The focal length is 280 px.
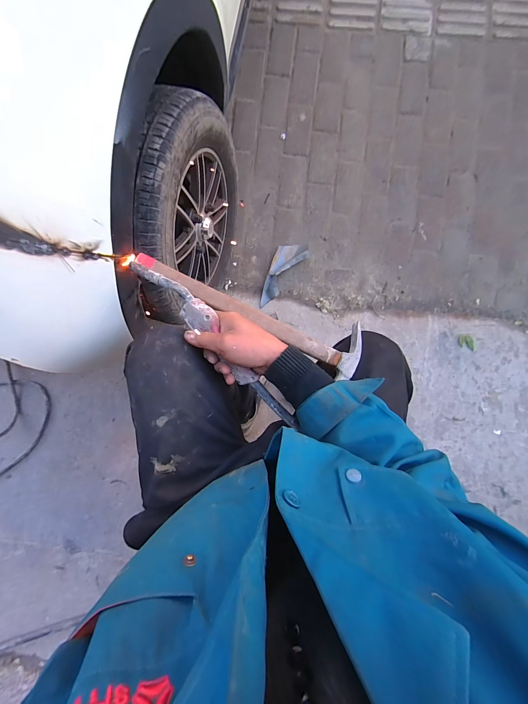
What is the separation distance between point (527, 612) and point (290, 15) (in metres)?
1.644

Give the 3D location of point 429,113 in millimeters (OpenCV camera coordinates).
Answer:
(595, -859, 1006)

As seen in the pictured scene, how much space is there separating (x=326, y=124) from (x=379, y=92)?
0.730 feet

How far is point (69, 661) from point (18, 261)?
36.4 cm

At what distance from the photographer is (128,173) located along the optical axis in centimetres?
38.9

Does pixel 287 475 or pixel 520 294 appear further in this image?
pixel 520 294

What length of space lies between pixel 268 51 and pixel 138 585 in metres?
1.535

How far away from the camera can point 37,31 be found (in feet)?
0.965

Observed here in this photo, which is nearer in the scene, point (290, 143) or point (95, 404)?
point (95, 404)

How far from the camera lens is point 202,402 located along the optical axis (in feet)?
1.431

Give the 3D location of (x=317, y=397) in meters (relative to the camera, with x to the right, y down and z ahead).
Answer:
(0.073, 0.062, 0.382)

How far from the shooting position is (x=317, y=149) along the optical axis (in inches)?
40.04

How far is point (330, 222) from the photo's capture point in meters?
0.990

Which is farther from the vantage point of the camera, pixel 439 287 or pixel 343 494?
pixel 439 287

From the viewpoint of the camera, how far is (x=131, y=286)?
18.76 inches

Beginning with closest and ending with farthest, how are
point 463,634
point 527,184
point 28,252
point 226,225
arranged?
point 463,634 → point 28,252 → point 226,225 → point 527,184

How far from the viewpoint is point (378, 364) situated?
477 mm

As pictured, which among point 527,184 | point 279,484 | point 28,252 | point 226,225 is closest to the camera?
point 279,484

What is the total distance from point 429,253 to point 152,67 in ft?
3.123

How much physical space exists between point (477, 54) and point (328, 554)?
5.397 feet

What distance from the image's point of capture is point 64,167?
319 mm

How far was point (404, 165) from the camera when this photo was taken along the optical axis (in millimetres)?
1007

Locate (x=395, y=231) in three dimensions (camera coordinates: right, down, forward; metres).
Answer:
(0.468, -0.430, 0.997)
